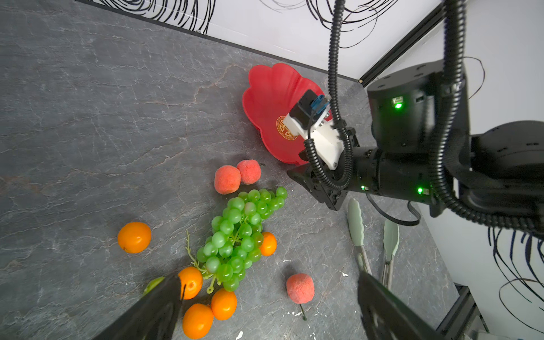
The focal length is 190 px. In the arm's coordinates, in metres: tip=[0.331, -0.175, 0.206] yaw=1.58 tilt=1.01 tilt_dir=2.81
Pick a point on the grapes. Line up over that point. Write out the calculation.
Grapes: pixel (238, 235)
Spot straight below the gripper: (201, 277)
Gap right in the image ≈ 0.039 m
Gap up in the image ≈ 0.047 m
Image right, in the arm's axes = (cos(yaw), sin(yaw)) = (cos(1.58), sin(1.58)) = (-0.009, 1.000)
Image up, in the arm's axes = (-sin(yaw), cos(yaw)) = (-1.000, -0.009)
Move = gap right * image right + gap up * image up = 0.039 * (-0.009, 1.000) + 0.047 * (-1.000, -0.009) = (-0.047, 0.039) m
Goal = tip + move = (0.331, -0.175) + (-0.047, 0.039) = (0.284, -0.136) m
Distance to move = sqrt((-0.047)^2 + 0.039^2) = 0.061 m
Lined up before the move (within 0.02 m)? 0.061 >= 0.02, so no
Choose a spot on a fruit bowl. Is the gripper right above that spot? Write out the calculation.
Fruit bowl: pixel (271, 118)
Spot straight below the gripper: (201, 277)
Gap right in the image ≈ 0.110 m
Gap up in the image ≈ 0.295 m
Image right, in the arm's axes = (cos(yaw), sin(yaw)) = (cos(1.58), sin(1.58)) = (-0.009, 1.000)
Image up, in the arm's axes = (-sin(yaw), cos(yaw)) = (-1.000, -0.009)
Move = gap right * image right + gap up * image up = 0.110 * (-0.009, 1.000) + 0.295 * (-1.000, -0.009) = (-0.296, 0.107) m
Goal = tip + move = (0.331, -0.175) + (-0.296, 0.107) = (0.035, -0.068) m
Distance to move = sqrt((-0.296)^2 + 0.107^2) = 0.315 m
Lined up (within 0.02 m)? 0.315 >= 0.02, so no
